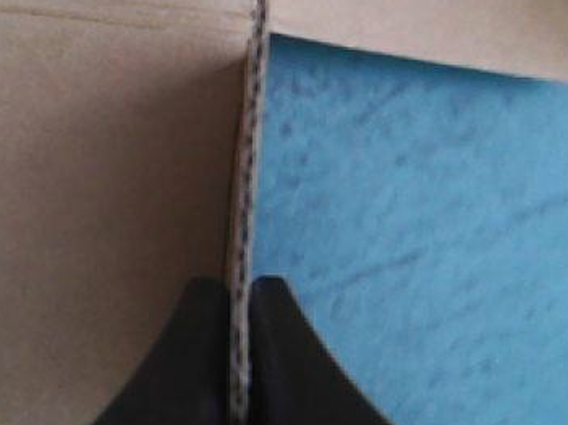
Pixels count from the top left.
How far into the scene is pixel (452, 345), counting from the camera? Round it.
Roughly 9 in from the viewpoint.
Find the depth of pixel (373, 238). Round it.
I'd estimate 9 in.
please estimate depth for pixel (243, 299)
Round it.
4 in.
